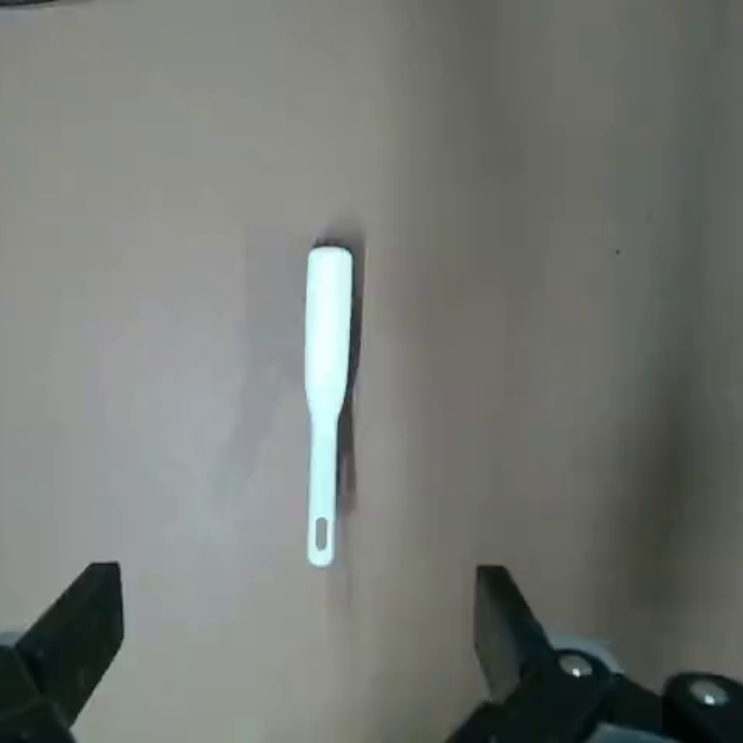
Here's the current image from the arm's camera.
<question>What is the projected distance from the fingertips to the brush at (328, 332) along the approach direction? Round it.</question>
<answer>38 centimeters</answer>
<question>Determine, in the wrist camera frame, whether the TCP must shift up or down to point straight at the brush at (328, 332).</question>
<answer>Up</answer>
